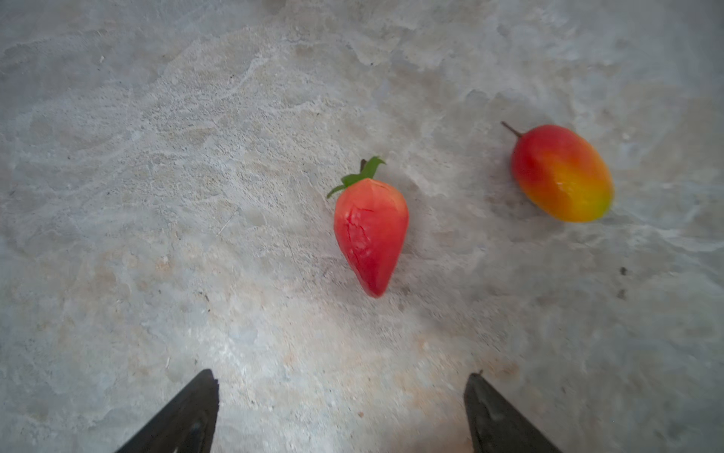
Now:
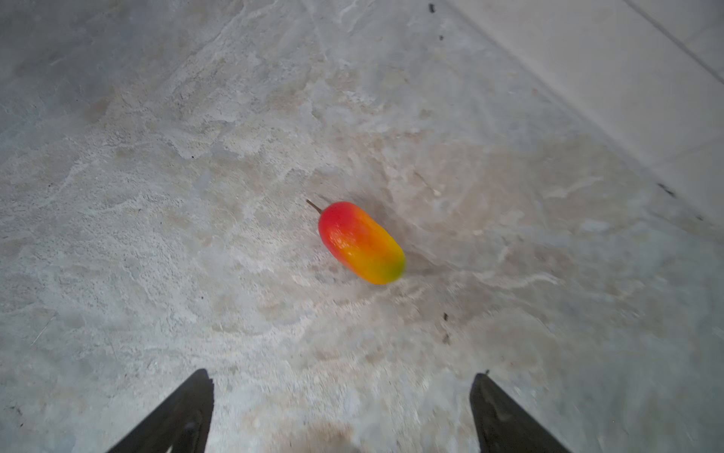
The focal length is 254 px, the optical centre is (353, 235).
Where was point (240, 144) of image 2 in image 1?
[420, 55]
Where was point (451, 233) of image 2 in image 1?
[637, 183]
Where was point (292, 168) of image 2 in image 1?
[473, 88]
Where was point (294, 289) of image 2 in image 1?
[469, 219]
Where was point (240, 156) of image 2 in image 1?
[420, 69]
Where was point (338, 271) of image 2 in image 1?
[515, 206]
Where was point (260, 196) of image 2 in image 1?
[438, 115]
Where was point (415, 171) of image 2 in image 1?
[605, 109]
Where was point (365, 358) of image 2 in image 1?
[537, 300]
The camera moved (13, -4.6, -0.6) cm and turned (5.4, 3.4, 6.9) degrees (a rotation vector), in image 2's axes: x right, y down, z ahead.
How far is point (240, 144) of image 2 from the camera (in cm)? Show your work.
Same point in image 1: (420, 55)
Lens distortion: small, but non-square pixels can throw off triangulation
Depth by eye ≈ 23.3 cm
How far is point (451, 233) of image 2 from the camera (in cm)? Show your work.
Same point in image 1: (637, 183)
Lens distortion: small
With the camera's turn undone = (637, 183) rotated by (-5.4, -3.4, -6.9) degrees = (594, 180)
Disparity in x = 594 − 451 = 143 px
Pixels from centre = 594 − 353 = 241 px
Depth = (focal length × move right − pixels from centre × move ahead) / disparity = (254 × 13 − 241 × (-0.6)) / 143 = (3302 − (-144.6)) / 143 = 3446.6 / 143 = 24.1 cm
